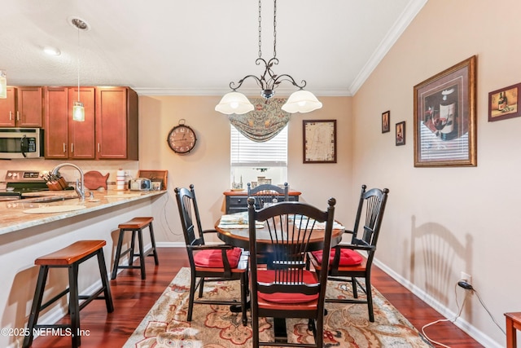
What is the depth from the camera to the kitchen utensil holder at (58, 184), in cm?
371.6
